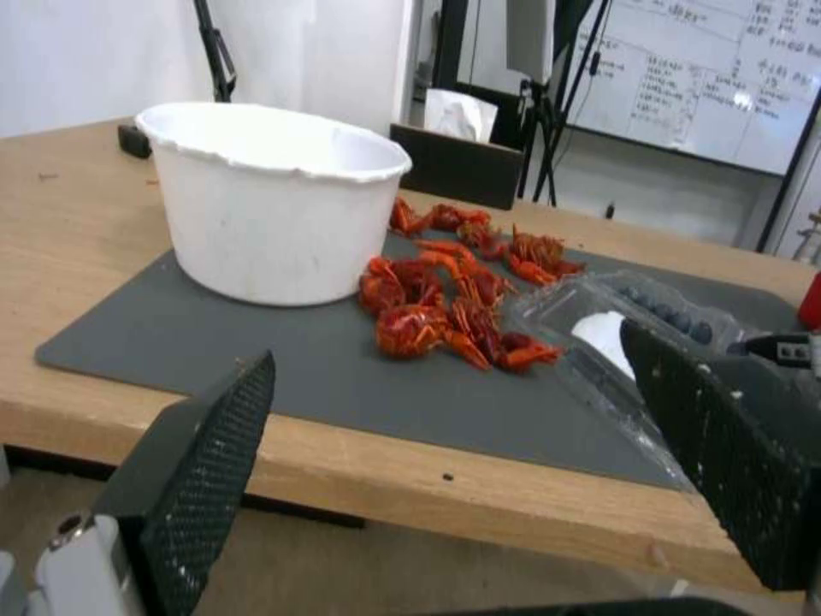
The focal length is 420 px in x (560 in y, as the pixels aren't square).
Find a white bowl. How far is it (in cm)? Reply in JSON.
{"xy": [278, 195], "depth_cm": 28.8}
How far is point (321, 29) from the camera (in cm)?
72.0
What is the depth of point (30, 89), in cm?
77.7
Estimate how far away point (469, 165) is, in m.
0.704
